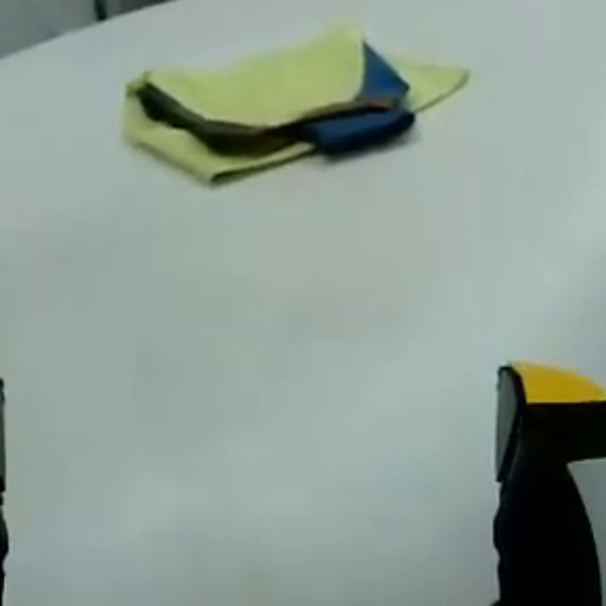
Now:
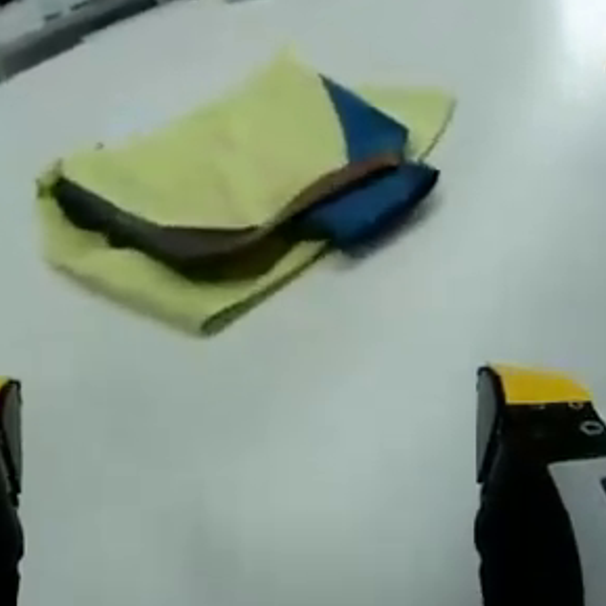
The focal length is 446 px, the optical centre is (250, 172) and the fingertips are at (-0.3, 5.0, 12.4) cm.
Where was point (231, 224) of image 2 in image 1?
[254, 123]
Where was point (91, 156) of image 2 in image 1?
[173, 72]
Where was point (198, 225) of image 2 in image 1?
[231, 121]
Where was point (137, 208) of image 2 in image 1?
[193, 106]
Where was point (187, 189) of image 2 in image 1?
[233, 99]
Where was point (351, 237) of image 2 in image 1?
[330, 144]
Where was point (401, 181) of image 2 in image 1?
[383, 117]
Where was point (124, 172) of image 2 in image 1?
[193, 84]
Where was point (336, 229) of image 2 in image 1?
[322, 137]
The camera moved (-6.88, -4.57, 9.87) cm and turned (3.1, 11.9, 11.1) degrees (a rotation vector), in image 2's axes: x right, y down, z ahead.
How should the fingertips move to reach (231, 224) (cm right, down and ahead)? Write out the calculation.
In image 1: (254, 123)
Lens distortion: small
Without the rotation = (254, 123) rotated by (-3.1, -11.9, -11.1) degrees = (154, 156)
Disparity in x = 154 - 231 = -77 px
Pixels from centre = 154 - 250 = -96 px
Depth = (focal length * move right - pixels from centre * move ahead) / disparity = (446 * (-6.88) - (-96) * 9.87) / (-77) = (-3068.48 - (-947.52)) / (-77) = -2120.96 / (-77) = 27.5 cm
Right of the camera = (x - centre x) * depth / focal length = (231 - 250) * 27.5 / 446 = -1.2 cm
Down from the camera = (y - centre y) * depth / focal length = (224 - 172) * 27.5 / 446 = 3.2 cm
From the fingertips = (right, down, depth) - fingertips = (-1.2, 3.2, 27.5) - (-0.3, 5.0, 12.4) = (-0.9, -1.8, 15.1) cm
Would closing now pinch that exact spot? no
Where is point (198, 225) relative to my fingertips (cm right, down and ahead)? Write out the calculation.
In image 1: (231, 121)
Lens distortion: small
Without the rotation = (231, 121) rotated by (-3.1, -11.9, -11.1) degrees = (129, 158)
Disparity in x = 129 - 198 = -69 px
Pixels from centre = 129 - 250 = -121 px
Depth = (focal length * move right - pixels from centre * move ahead) / disparity = (446 * (-6.88) - (-121) * 9.87) / (-69) = (-3068.48 - (-1194.27)) / (-69) = -1874.21 / (-69) = 27.2 cm
Right of the camera = (x - centre x) * depth / focal length = (198 - 250) * 27.2 / 446 = -3.2 cm
Down from the camera = (y - centre y) * depth / focal length = (225 - 172) * 27.2 / 446 = 3.2 cm
From the fingertips = (right, down, depth) - fingertips = (-3.2, 3.2, 27.2) - (-0.3, 5.0, 12.4) = (-2.9, -1.8, 14.8) cm
Would closing now pinch that exact spot? no
